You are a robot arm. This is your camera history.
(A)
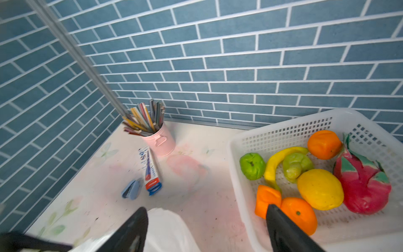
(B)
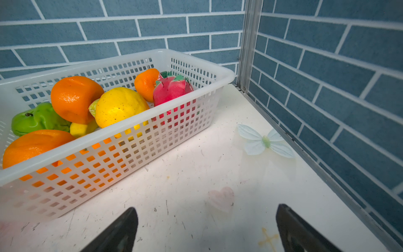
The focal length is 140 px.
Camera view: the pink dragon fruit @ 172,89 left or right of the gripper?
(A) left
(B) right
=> (A) left
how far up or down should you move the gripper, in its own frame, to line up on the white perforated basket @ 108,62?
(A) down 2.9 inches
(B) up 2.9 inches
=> (B) up 2.9 inches
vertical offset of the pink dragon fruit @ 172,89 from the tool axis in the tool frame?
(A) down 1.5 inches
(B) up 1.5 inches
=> (B) up 1.5 inches
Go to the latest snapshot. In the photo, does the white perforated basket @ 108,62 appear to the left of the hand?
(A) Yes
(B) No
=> (A) Yes
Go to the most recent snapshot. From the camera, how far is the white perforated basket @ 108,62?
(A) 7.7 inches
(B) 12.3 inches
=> (B) 12.3 inches
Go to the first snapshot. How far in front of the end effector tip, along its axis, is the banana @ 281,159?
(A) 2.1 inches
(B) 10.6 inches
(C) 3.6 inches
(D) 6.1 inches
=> (B) 10.6 inches
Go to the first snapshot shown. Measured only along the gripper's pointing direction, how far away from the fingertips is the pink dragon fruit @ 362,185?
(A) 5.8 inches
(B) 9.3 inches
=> (A) 5.8 inches
